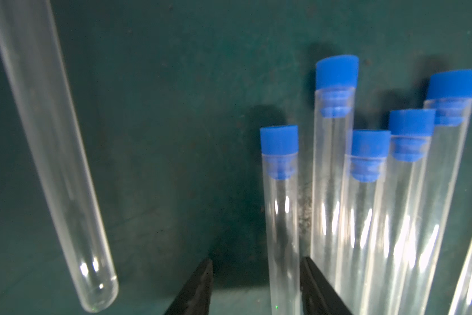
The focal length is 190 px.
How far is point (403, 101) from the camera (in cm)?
8.2
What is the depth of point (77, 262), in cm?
8.5
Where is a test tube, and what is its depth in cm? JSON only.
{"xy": [278, 137], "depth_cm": 7.0}
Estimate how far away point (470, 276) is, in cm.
10.3
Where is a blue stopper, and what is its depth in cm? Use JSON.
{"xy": [337, 69], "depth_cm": 7.0}
